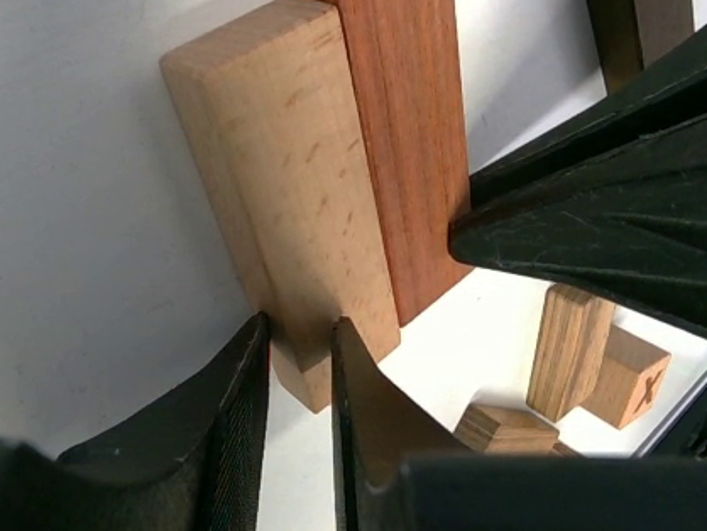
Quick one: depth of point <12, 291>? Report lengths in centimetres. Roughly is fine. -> 11
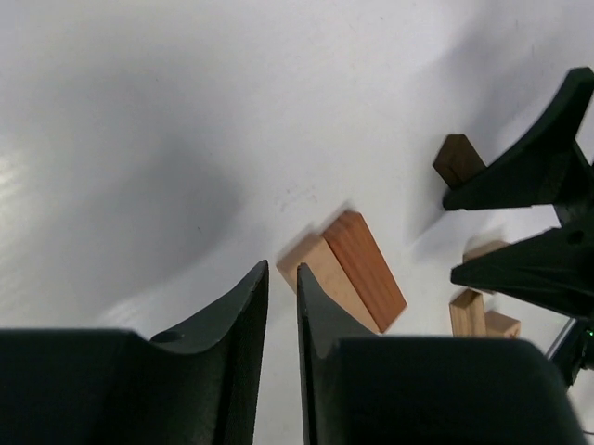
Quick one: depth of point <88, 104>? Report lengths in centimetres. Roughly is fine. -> 15
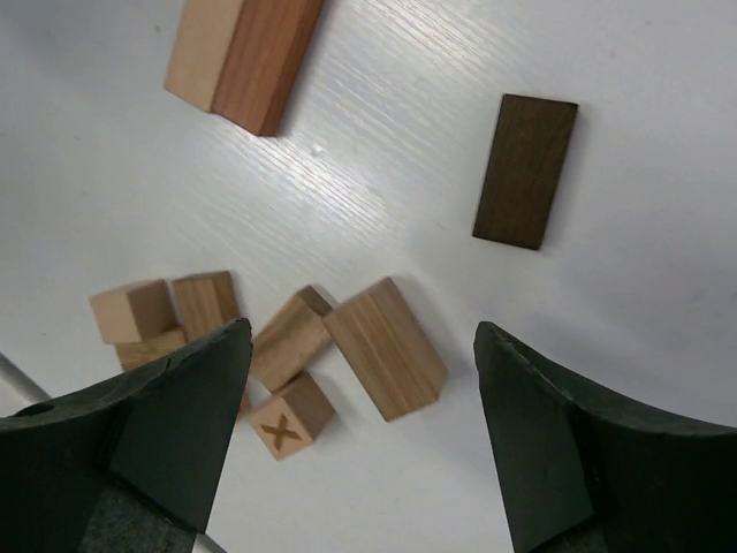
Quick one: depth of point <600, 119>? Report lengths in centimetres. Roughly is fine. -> 18
